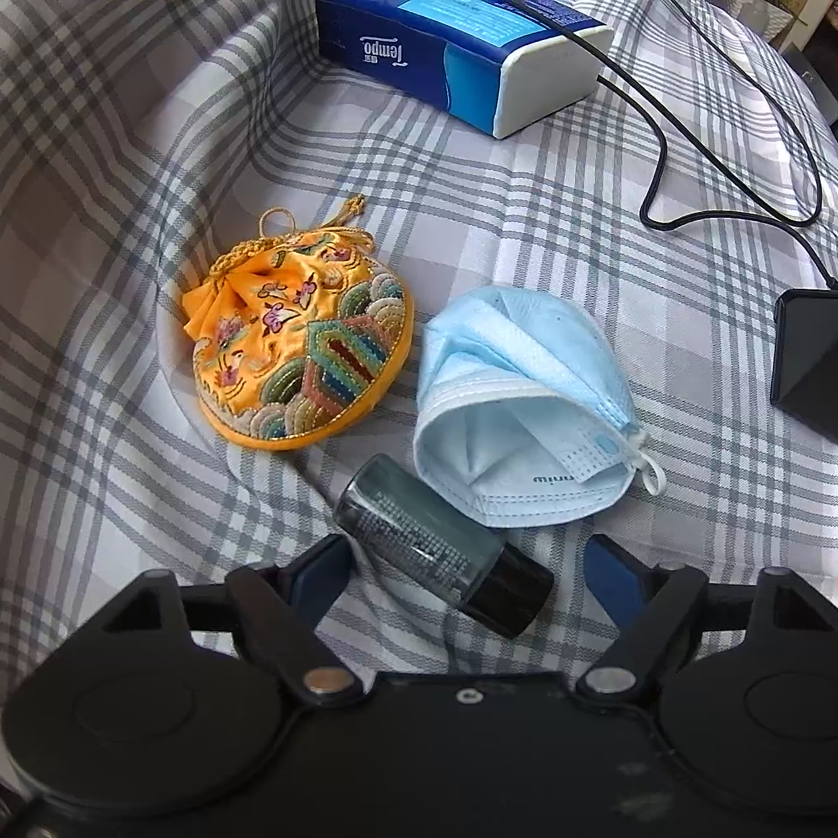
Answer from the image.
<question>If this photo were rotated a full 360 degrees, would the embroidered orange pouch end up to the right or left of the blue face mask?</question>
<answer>Left.</answer>
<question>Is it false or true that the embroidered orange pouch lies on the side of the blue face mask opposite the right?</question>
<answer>True.</answer>
